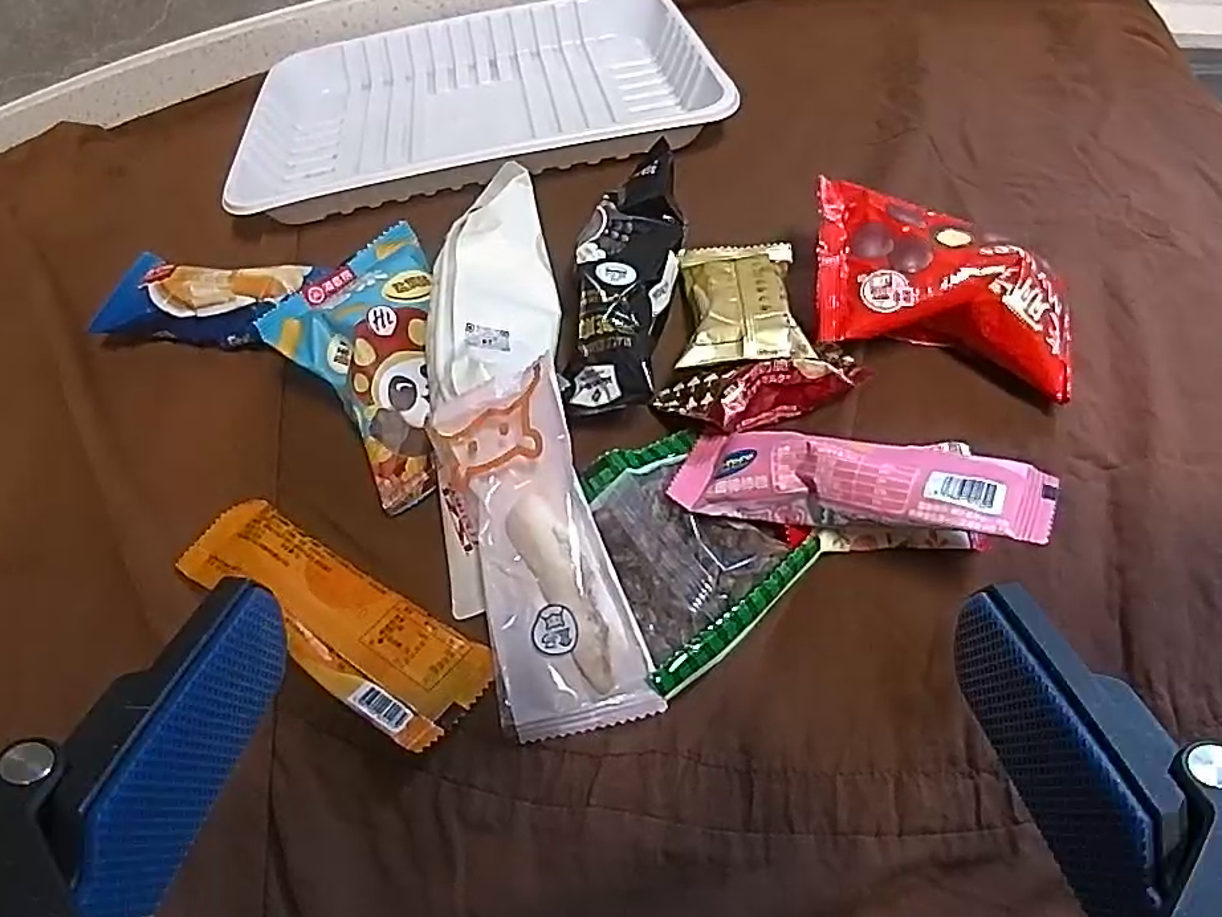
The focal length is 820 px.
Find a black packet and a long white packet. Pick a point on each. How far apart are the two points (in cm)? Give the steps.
Black packet: pixel (623, 290), depth: about 31.7 cm
Long white packet: pixel (510, 436), depth: about 25.6 cm
Difference across the image: about 6.2 cm
Depth difference = 31.7 - 25.6 = 6.1 cm
Distance = sqrt(difference across the image^2 + depth difference^2) = sqrt(6.2^2 + 6.1^2) = 8.7 cm
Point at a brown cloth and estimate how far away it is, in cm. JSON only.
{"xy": [908, 767], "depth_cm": 20.9}
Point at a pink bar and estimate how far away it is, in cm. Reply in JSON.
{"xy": [868, 496], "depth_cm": 23.3}
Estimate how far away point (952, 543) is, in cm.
25.3
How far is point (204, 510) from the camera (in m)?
0.30
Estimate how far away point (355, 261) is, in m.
0.33
